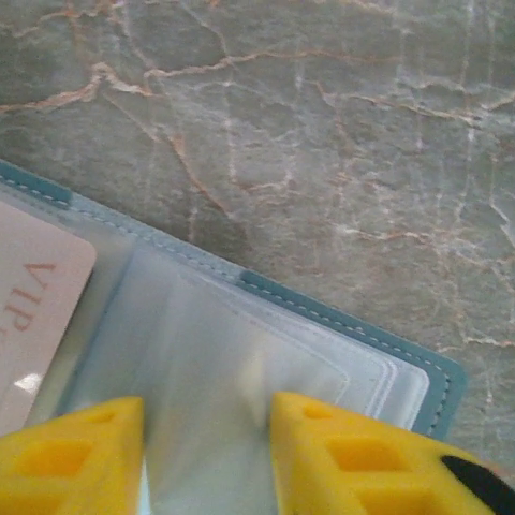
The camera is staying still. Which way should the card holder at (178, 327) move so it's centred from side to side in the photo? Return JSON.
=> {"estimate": "right"}
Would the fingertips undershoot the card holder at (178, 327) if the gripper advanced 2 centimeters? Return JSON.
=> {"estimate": false}
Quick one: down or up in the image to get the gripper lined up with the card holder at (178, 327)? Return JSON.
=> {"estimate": "up"}
